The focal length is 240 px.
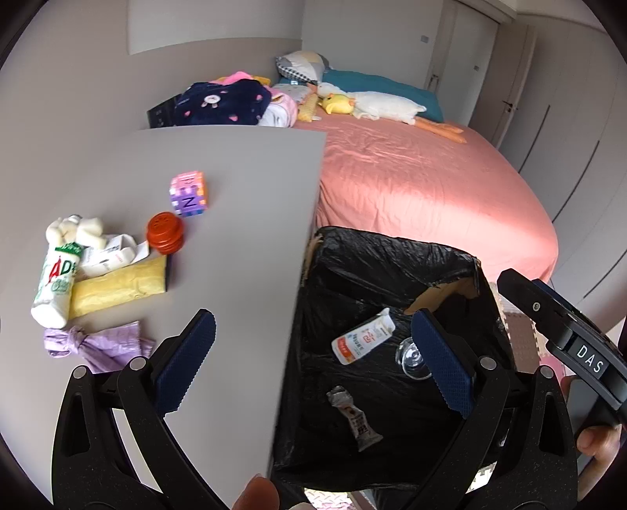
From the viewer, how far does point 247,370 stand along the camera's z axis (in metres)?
0.165

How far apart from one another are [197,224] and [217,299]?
0.103 m

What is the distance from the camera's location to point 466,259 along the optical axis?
1.231ft

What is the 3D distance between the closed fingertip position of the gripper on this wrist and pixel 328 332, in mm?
343

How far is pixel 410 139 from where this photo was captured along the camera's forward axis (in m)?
1.222

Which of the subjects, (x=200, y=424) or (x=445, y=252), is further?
(x=445, y=252)

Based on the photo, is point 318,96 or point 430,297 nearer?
point 430,297

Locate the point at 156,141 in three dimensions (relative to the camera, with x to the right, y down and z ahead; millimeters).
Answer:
(-340, -231, 398)

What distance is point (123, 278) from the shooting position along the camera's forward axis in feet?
0.574

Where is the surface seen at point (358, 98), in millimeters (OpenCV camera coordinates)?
(290, -1003, 1358)

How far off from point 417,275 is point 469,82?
171.89 inches

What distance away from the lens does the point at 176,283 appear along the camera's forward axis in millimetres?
204

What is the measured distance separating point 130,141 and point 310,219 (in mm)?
502

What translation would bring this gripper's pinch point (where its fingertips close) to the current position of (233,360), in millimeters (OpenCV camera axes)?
(-63, 51, 38)

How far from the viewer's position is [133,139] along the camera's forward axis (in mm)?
413

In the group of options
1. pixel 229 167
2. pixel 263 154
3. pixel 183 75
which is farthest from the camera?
pixel 183 75

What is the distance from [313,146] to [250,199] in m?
0.182

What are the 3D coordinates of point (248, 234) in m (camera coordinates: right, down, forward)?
(-0.071, -0.016, 0.254)

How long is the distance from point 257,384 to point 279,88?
5.632 feet

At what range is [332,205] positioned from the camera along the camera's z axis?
913mm

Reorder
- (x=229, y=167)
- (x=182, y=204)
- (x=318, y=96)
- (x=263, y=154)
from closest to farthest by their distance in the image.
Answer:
(x=182, y=204), (x=229, y=167), (x=263, y=154), (x=318, y=96)

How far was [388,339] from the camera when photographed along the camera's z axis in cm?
46.7

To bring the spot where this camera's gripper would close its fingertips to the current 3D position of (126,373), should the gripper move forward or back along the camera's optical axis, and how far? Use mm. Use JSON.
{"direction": "back", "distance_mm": 77}

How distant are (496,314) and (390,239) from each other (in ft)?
0.739

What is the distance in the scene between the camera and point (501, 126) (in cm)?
177.3

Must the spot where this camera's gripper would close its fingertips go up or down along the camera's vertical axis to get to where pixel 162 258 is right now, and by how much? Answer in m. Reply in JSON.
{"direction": "up", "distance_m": 0.027}

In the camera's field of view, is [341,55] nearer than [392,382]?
No
